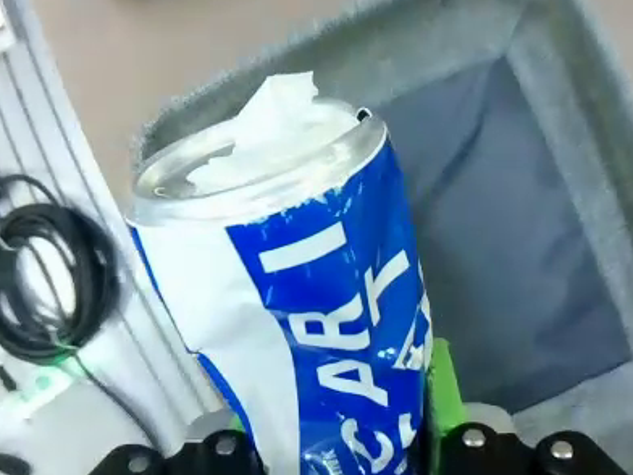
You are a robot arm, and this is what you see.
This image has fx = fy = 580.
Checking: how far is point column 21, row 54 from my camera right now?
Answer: Approximately 49.9 cm.
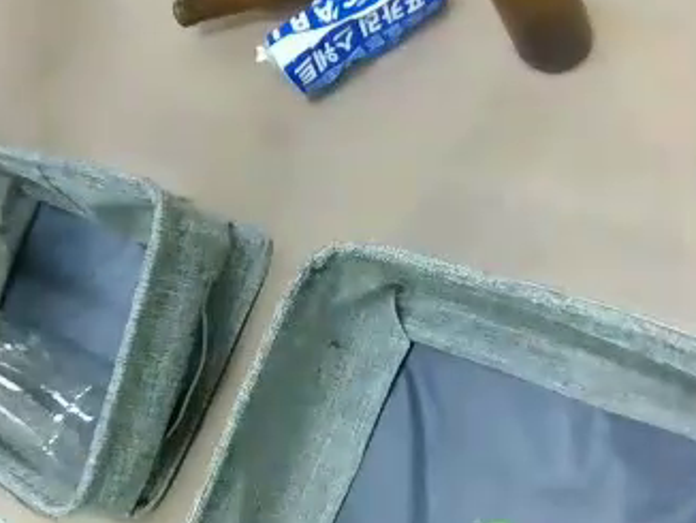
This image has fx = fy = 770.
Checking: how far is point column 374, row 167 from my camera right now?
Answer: Approximately 51.5 cm.
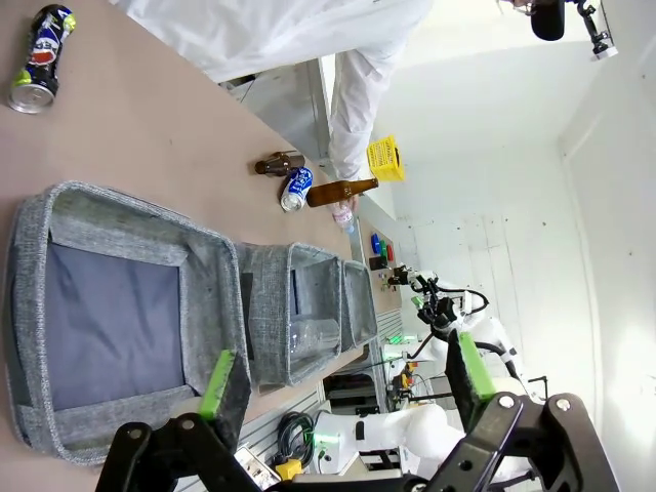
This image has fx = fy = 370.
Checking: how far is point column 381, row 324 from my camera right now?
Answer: Approximately 225.3 cm.
